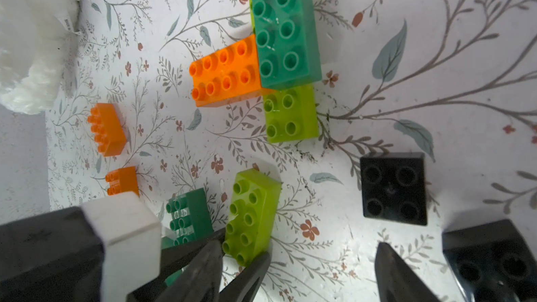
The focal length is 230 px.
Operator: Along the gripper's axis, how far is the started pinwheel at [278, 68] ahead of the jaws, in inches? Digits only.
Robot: 2.7
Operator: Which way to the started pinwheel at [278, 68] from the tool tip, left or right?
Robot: left
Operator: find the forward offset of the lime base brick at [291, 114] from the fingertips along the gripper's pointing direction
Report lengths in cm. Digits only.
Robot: 7.4
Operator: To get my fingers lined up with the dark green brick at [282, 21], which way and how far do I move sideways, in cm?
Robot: left: 1.0
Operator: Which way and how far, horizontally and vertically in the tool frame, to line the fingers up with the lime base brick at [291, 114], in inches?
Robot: left: 0.2, then up: 1.1
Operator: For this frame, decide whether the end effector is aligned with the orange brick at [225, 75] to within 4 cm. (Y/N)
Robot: N
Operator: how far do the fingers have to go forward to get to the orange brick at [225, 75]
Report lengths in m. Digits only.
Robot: 0.088
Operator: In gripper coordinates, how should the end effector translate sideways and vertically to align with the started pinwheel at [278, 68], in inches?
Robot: left: 0.5, then up: 2.3
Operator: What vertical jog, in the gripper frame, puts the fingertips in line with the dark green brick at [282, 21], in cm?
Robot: up: 8.0
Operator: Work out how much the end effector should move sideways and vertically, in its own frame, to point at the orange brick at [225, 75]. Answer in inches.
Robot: left: 2.0, then up: 1.9
